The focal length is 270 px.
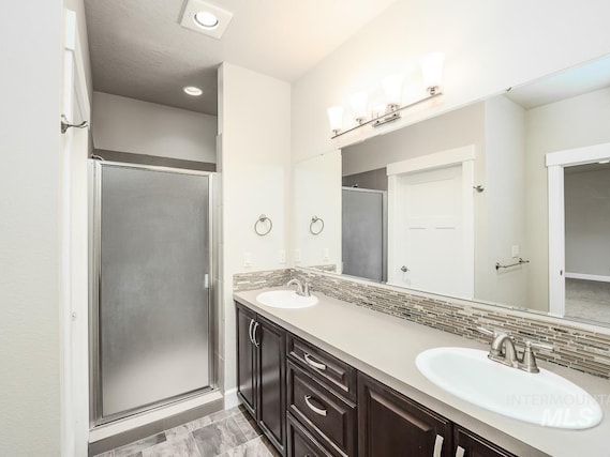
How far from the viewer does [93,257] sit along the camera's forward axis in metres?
1.73

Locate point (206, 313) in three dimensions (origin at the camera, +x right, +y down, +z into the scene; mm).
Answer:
(-816, 693, 2191)

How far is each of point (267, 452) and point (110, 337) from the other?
4.21 feet

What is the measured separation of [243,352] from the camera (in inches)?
80.1

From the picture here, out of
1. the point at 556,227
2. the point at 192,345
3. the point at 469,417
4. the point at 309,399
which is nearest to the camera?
the point at 469,417

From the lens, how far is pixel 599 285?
1.10 metres

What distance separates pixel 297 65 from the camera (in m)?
2.25

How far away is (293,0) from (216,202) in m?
1.45

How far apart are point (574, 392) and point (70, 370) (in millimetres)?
1945

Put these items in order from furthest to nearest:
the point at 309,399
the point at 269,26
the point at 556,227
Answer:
the point at 269,26, the point at 309,399, the point at 556,227

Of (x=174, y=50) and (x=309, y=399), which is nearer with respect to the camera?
(x=309, y=399)

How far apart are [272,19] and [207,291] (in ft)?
6.53

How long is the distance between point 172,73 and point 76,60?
1.24 metres

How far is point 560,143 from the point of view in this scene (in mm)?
1149

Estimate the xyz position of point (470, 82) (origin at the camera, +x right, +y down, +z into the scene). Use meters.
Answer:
(0.79, -0.70, 1.36)

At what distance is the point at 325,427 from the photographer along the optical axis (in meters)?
1.28

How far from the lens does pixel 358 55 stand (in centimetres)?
190

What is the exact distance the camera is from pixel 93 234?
5.70 ft

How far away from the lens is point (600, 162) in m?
1.06

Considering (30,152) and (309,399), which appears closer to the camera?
(30,152)

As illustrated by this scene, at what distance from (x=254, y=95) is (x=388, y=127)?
1.23 meters

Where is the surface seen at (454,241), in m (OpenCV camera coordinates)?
(0.78, 0.07, 1.48)

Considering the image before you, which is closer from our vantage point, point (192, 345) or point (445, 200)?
point (445, 200)
